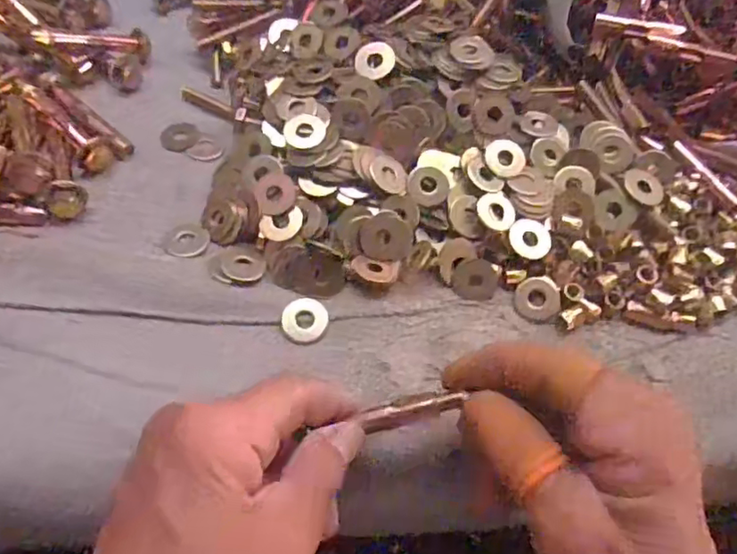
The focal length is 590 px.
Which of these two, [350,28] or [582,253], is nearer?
[582,253]

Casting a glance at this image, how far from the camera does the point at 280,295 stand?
0.903 ft

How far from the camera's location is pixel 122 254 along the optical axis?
0.899 feet

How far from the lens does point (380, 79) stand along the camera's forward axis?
0.29 metres

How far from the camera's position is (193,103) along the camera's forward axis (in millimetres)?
334

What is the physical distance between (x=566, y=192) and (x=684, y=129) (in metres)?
0.09

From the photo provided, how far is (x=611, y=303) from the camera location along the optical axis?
283 millimetres

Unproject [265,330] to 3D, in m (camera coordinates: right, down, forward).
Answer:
(-0.047, 0.024, 0.266)

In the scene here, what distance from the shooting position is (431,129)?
0.973ft

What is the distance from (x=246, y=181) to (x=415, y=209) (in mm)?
85

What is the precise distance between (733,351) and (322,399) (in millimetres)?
201

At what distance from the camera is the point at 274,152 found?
29.0 centimetres

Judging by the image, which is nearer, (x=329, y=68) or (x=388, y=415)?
(x=388, y=415)

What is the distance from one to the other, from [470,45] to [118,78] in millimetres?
197

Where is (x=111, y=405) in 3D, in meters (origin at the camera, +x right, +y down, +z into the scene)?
(-0.105, 0.052, 0.242)

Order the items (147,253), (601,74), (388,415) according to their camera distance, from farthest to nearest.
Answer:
(601,74) → (147,253) → (388,415)

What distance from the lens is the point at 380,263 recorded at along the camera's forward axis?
283mm

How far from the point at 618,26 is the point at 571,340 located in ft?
0.56

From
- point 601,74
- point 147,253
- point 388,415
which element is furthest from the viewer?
point 601,74

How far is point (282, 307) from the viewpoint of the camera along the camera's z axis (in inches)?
10.72

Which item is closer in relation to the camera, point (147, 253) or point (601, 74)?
point (147, 253)

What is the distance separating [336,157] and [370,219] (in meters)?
0.03

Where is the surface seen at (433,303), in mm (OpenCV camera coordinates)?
(31, 13, 280)
